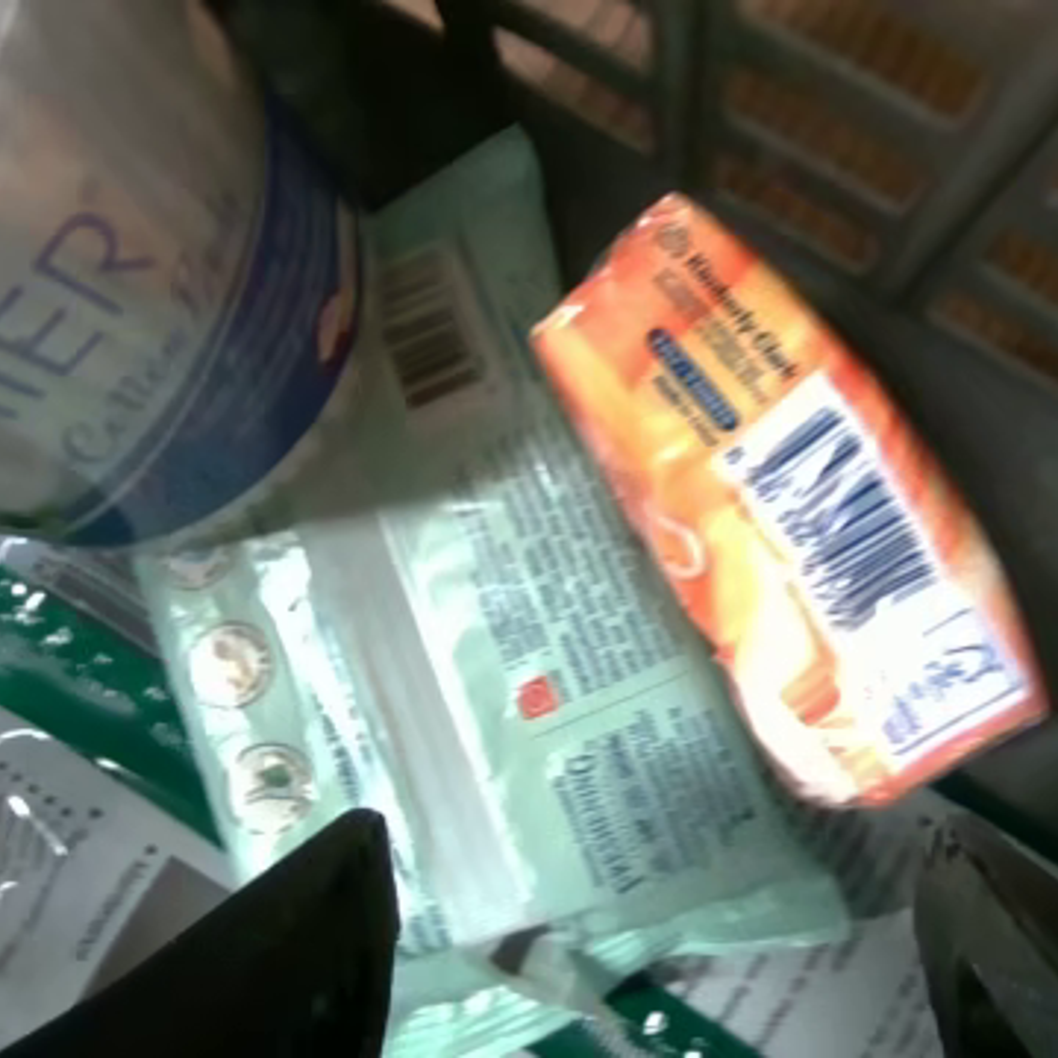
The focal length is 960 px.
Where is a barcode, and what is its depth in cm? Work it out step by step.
Location: (421, 327)
Opposite edges: (383, 339), (463, 319)
Apparent span = √((463 − 383)² + (339 − 319)²) = 82 px
Actual span ≈ 1.3 cm
Depth = focal length × actual span / apparent span = 960 × 1.3 / 82 = 15.2 cm
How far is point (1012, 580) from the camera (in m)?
0.15
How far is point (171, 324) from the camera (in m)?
0.10
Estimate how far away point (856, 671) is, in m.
0.11
